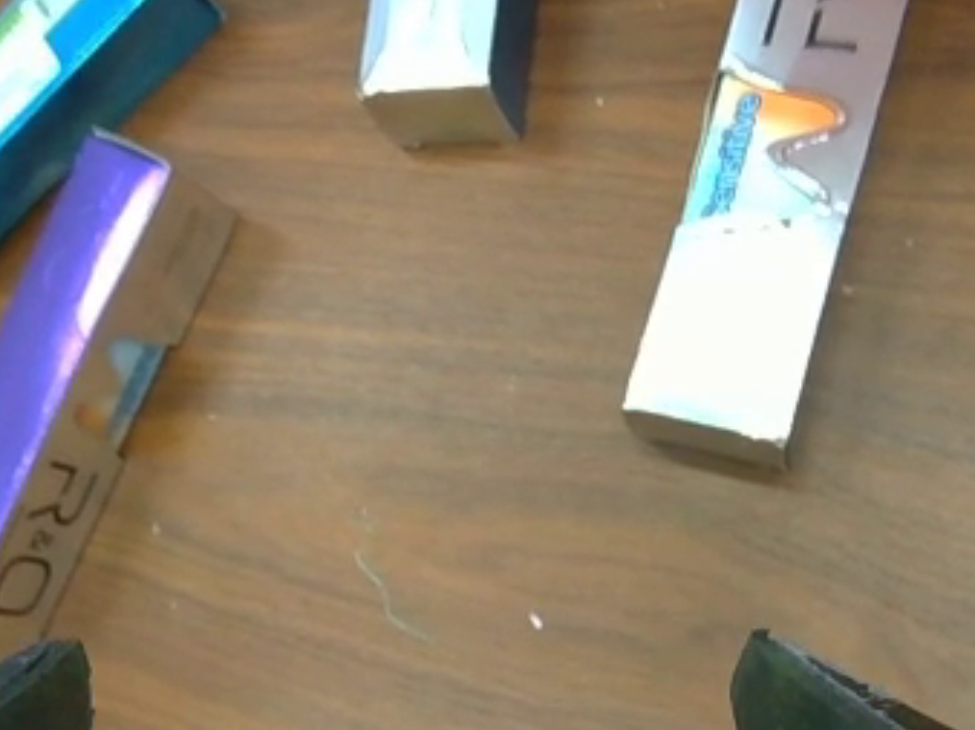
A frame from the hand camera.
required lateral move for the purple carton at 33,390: left
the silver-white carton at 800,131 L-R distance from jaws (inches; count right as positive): 4
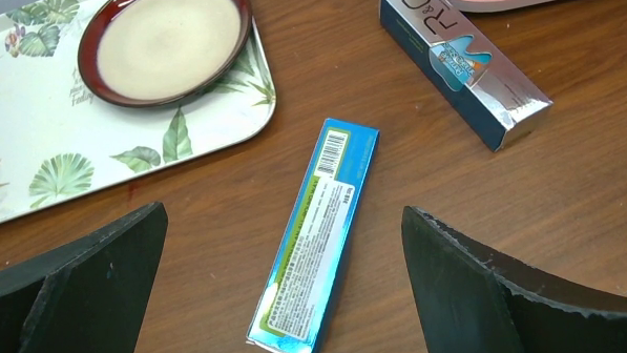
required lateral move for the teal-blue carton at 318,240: right
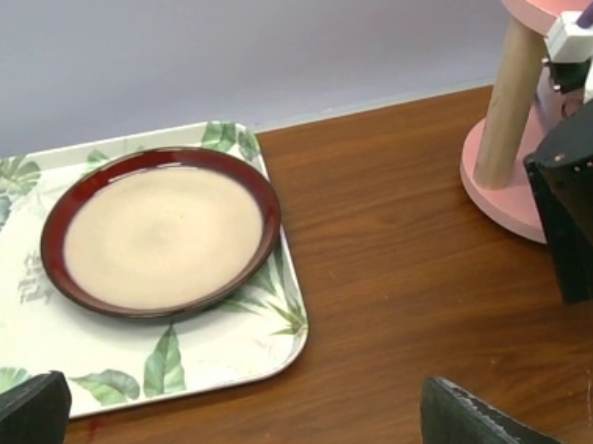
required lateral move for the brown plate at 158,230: left
